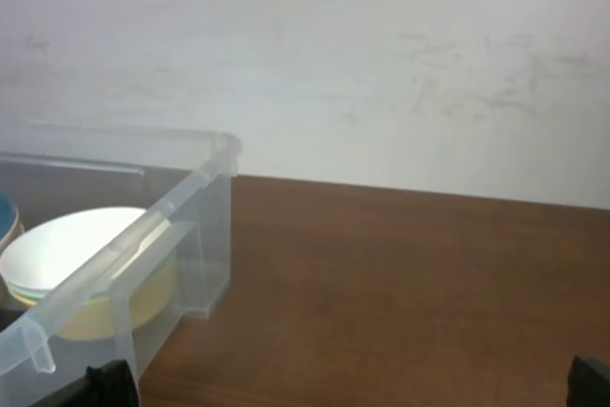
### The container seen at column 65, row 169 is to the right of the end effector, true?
no

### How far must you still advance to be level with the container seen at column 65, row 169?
~31.2 cm

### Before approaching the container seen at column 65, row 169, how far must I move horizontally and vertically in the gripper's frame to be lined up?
left: 26.3 cm, then down: 4.6 cm

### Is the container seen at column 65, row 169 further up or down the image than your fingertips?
up

